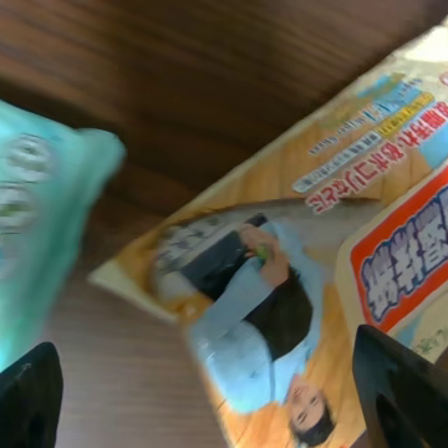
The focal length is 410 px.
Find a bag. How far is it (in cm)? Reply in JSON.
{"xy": [370, 225], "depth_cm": 12.9}
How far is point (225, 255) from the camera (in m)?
0.112
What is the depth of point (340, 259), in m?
0.124
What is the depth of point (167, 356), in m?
0.161
